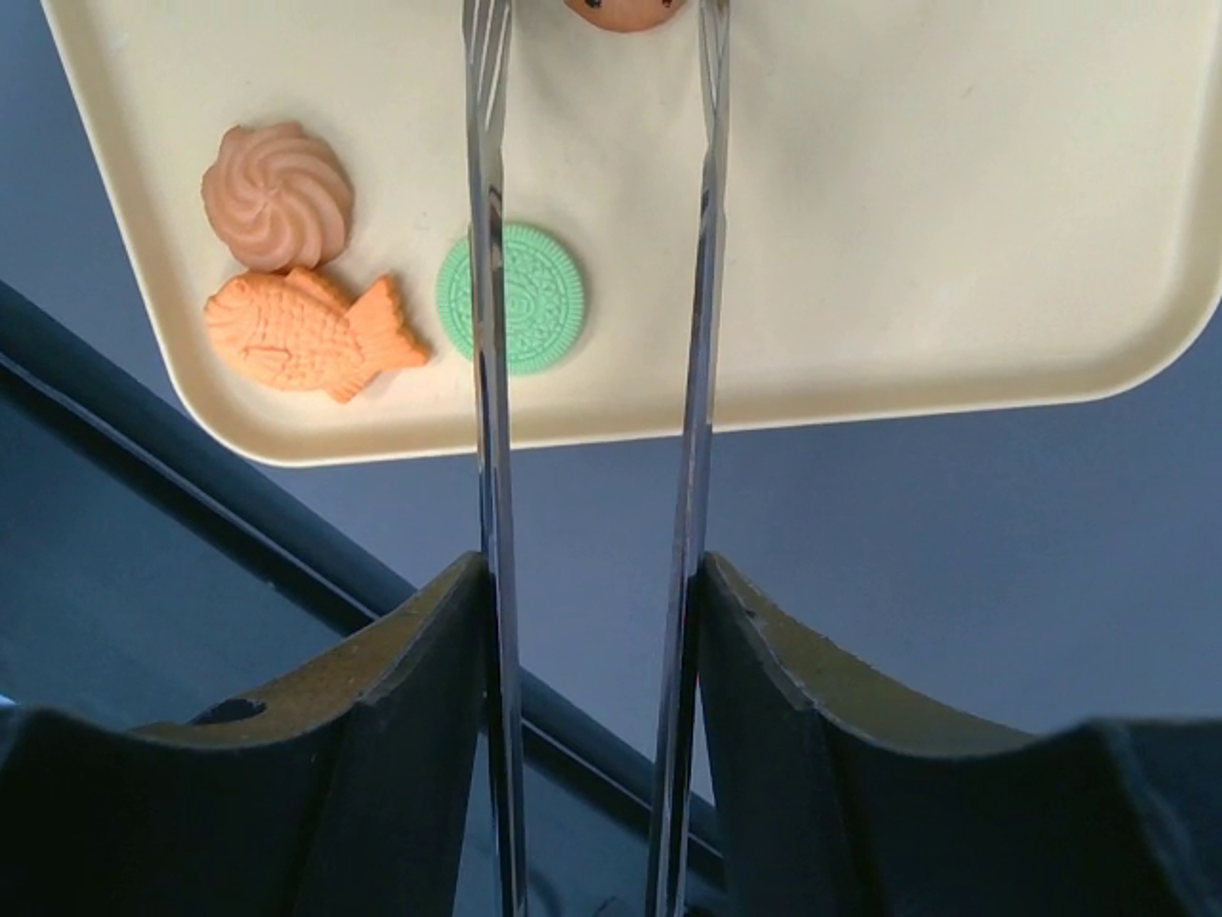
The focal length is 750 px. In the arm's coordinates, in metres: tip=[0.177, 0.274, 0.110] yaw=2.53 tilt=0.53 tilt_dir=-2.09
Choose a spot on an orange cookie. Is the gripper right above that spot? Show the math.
Orange cookie: pixel (291, 333)
Going straight down, the gripper lands at: (610, 435)
Gap right in the picture ≈ -0.093 m
Gap up in the picture ≈ 0.031 m
Picture right, in the arm's axes = (cos(yaw), sin(yaw)) = (cos(2.53), sin(2.53)) = (-0.819, 0.574)
Picture up, in the arm's axes = (-sin(yaw), cos(yaw)) = (-0.574, -0.819)
Move = gap right * picture right + gap up * picture up = -0.093 * (-0.819, 0.574) + 0.031 * (-0.574, -0.819) = (0.058, -0.079) m
New position = tip + move = (0.177, 0.274) + (0.058, -0.079) = (0.235, 0.195) m
Distance to move = sqrt(0.058^2 + (-0.079)^2) = 0.098 m
Lined up (within 0.02 m)? 0.098 >= 0.02, so no
